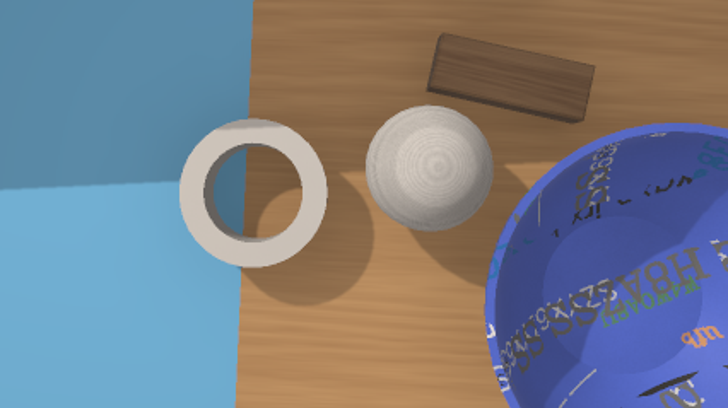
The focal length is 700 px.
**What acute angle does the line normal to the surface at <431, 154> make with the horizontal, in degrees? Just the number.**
79

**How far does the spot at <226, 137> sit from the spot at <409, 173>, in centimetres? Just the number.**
6.1

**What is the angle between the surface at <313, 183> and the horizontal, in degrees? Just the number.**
0

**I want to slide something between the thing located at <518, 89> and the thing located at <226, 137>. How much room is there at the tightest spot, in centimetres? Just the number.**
4.4

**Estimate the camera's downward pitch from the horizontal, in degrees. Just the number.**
87

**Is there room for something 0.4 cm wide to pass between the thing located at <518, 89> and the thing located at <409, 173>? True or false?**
true

